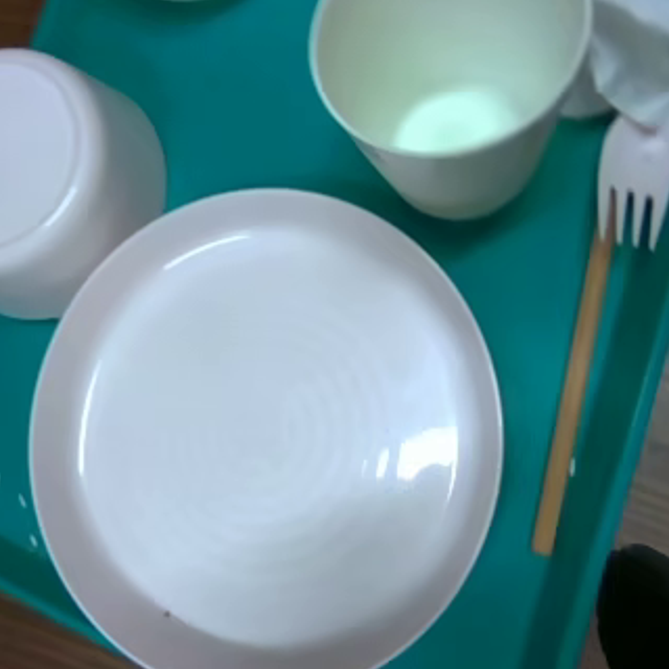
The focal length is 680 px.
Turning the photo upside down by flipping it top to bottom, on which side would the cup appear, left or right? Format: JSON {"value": "left"}
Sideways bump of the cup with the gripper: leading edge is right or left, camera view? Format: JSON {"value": "left"}
